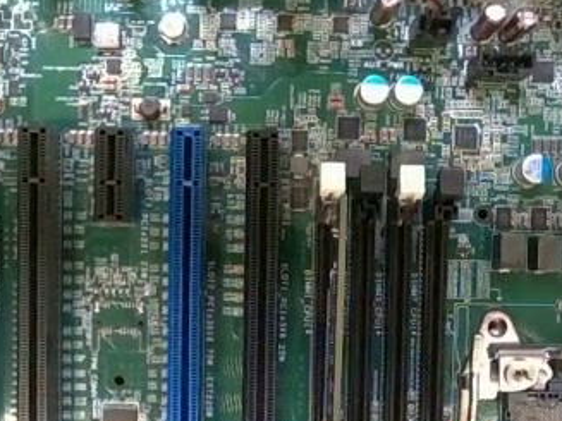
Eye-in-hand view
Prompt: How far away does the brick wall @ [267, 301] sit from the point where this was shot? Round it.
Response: no brick wall in this image

